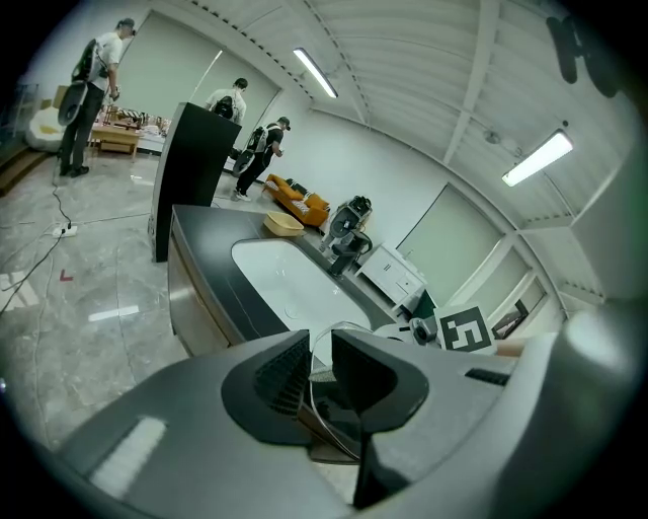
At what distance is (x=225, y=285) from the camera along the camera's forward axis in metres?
0.270

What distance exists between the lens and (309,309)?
54.6 cm

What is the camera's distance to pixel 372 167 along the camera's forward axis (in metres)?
3.029

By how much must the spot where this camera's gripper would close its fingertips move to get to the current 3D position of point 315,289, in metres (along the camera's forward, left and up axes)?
(0.455, 0.033, -0.074)

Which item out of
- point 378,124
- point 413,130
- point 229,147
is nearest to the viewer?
point 229,147

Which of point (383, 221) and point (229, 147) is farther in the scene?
point (383, 221)

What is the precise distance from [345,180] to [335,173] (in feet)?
1.085

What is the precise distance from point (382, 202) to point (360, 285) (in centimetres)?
179.8

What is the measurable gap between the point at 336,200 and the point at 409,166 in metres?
1.771

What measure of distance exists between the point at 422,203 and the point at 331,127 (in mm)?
2980

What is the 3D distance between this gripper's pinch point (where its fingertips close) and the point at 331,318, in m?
0.446

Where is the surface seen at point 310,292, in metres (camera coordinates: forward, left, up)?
(0.566, 0.045, -0.140)

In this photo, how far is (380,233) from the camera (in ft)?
10.170

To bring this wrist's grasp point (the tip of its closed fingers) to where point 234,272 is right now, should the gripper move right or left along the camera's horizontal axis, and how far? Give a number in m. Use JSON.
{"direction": "left", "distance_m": 0.202}

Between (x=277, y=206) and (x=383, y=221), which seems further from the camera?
(x=277, y=206)

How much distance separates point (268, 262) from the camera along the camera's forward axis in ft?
1.731

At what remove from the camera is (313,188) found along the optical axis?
3.696 m

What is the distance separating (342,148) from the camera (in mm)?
3255

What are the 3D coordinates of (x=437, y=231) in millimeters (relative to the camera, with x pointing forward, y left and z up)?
(2612, -2316, 477)

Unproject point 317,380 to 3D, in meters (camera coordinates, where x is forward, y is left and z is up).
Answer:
(0.173, 0.006, -0.170)

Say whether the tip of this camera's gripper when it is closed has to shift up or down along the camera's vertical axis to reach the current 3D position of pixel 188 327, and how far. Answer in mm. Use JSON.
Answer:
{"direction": "down", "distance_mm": 166}

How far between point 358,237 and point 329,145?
3952 mm

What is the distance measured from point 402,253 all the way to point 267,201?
3287 millimetres

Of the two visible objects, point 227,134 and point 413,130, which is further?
point 413,130

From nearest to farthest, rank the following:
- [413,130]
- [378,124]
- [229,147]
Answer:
[229,147] < [413,130] < [378,124]

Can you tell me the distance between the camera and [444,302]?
2596mm

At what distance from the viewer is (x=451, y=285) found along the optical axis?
2.535m
